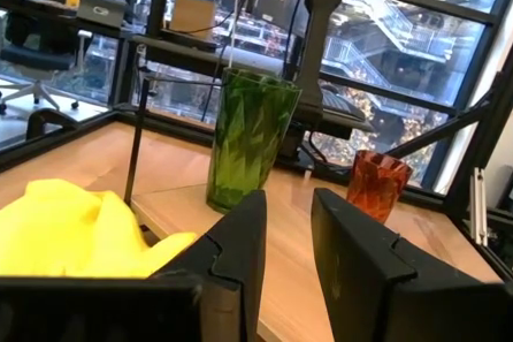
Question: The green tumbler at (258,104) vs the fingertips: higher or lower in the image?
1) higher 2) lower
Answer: 1

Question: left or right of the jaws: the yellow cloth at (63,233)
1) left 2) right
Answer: 1

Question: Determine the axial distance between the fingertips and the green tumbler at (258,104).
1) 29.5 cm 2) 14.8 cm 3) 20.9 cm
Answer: 1

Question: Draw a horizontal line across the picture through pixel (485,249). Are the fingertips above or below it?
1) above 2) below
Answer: 1

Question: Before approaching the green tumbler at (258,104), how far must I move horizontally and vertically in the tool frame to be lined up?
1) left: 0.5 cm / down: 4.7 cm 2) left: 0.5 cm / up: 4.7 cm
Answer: 1

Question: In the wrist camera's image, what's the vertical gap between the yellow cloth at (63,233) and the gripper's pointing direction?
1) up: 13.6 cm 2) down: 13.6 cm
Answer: 2

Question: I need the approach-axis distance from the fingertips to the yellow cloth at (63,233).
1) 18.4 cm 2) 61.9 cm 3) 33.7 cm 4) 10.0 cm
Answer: 1

